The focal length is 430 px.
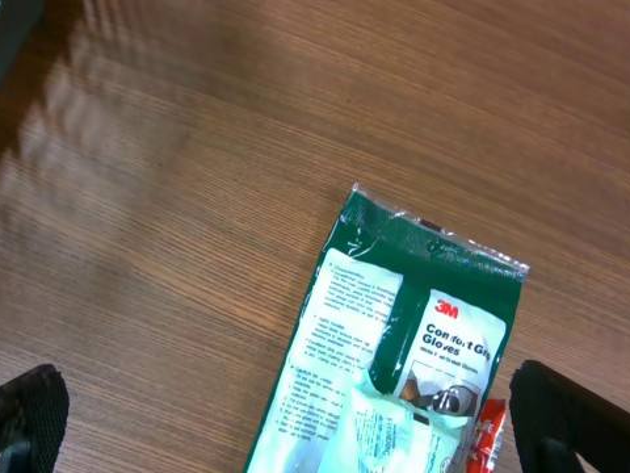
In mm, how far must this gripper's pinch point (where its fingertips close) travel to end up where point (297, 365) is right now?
169

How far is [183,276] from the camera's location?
10.78 inches

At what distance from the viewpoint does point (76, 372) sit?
25.4 centimetres

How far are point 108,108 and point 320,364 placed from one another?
0.23 m

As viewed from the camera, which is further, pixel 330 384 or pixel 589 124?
pixel 589 124

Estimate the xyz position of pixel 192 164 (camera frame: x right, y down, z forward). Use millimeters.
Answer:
(-85, -49, 289)

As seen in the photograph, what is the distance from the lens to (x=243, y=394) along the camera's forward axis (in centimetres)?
26.6

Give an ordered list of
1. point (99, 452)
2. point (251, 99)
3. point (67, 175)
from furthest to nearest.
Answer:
point (251, 99) > point (67, 175) > point (99, 452)

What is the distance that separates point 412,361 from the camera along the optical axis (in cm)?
27.1

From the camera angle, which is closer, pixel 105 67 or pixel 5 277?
pixel 5 277

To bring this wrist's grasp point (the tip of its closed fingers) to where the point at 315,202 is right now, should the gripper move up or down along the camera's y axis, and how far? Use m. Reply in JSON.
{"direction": "up", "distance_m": 0.057}

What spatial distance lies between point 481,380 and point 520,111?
203 millimetres

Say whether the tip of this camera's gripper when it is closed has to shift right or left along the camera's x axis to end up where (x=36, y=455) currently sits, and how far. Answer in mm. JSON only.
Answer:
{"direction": "left", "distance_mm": 48}

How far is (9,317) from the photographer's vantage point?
9.97 inches

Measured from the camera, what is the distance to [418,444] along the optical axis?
0.23 metres

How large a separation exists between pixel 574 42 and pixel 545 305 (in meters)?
0.21

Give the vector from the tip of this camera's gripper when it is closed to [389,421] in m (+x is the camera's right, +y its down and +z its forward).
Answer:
(0.047, 0.066, 0.137)

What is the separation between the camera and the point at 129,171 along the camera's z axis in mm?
281

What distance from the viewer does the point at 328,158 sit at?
305mm

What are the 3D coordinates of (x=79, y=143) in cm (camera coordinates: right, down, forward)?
(-16.1, -6.3, 28.0)

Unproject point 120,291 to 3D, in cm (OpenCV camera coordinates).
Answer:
(-12.5, 3.5, 26.6)

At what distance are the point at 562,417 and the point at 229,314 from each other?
22.2 centimetres

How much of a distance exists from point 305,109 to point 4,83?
210 millimetres

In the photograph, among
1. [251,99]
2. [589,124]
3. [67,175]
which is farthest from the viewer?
[589,124]

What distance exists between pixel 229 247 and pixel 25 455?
0.21m

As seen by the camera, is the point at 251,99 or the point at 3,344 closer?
the point at 3,344

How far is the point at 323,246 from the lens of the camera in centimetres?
28.1
